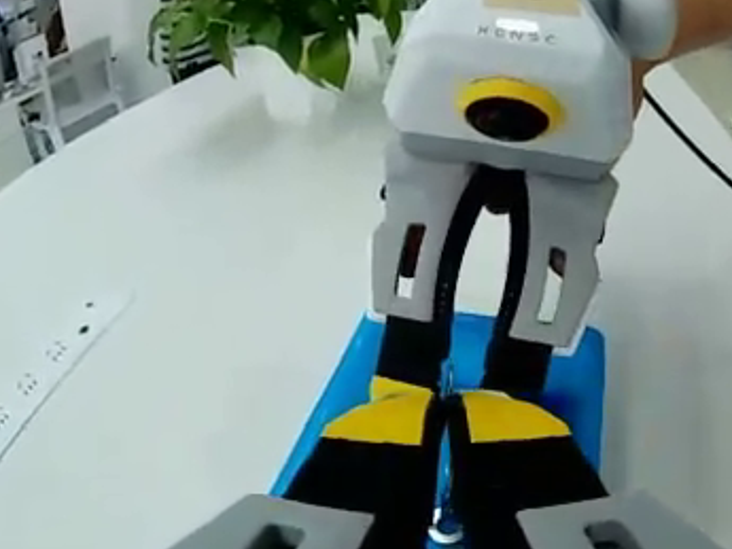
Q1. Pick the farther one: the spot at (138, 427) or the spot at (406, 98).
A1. The spot at (138, 427)

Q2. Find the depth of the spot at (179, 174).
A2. 55.4 cm

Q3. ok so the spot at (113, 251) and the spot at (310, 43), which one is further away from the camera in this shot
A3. The spot at (310, 43)

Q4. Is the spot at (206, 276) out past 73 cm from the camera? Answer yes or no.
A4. No

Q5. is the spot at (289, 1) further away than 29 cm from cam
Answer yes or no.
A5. Yes

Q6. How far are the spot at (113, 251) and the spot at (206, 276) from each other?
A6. 14.3 cm

